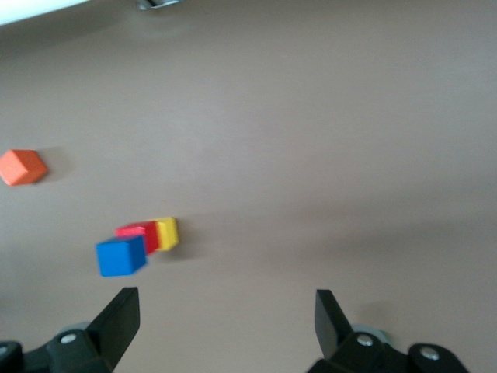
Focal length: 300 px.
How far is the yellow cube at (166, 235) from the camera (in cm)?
54.4
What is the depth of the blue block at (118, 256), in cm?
40.9
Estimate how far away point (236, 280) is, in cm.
56.2
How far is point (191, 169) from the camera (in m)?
0.55
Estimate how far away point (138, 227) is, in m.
0.47
